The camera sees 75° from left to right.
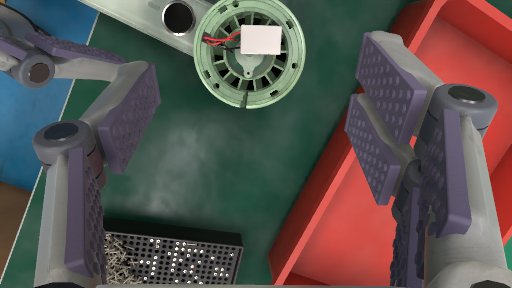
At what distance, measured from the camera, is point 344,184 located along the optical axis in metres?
0.29

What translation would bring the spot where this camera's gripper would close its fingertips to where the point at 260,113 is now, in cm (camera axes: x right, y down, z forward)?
(0.4, -0.7, 13.4)

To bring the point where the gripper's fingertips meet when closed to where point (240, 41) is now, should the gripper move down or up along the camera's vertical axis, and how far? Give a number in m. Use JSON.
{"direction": "up", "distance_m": 0.040}

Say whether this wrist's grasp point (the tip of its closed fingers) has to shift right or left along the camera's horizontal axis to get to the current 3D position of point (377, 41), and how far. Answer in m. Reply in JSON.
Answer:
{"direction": "right", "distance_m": 0.043}

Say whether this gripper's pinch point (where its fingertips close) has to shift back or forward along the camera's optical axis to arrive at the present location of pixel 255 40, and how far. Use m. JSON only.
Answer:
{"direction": "forward", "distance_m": 0.054}

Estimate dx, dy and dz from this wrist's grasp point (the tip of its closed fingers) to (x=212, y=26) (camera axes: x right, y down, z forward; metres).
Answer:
(-0.024, -0.047, 0.056)

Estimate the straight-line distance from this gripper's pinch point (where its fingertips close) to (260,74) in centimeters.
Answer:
7.6

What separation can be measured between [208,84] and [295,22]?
2.29 inches

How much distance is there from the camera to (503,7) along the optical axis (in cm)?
27.0

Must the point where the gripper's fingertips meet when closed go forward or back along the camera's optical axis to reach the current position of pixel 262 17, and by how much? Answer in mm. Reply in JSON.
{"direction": "forward", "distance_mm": 71}

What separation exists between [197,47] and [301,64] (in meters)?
0.06

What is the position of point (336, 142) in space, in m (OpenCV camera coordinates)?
(0.064, -0.001, 0.267)

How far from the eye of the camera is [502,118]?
0.30 metres

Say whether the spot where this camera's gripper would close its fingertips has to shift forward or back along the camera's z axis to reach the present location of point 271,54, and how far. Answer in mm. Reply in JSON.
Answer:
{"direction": "forward", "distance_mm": 56}

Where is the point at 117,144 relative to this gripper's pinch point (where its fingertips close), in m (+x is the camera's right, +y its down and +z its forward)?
(-0.042, 0.017, -0.028)

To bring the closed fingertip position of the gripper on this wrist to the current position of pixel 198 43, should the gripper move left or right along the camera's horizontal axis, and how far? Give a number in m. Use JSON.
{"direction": "left", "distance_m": 0.031}

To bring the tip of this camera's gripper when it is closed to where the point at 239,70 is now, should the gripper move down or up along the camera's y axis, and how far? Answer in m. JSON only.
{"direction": "up", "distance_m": 0.027}

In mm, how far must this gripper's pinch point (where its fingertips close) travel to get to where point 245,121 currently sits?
135

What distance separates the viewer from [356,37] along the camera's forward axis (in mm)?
258

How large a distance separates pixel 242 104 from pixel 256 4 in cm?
5.5
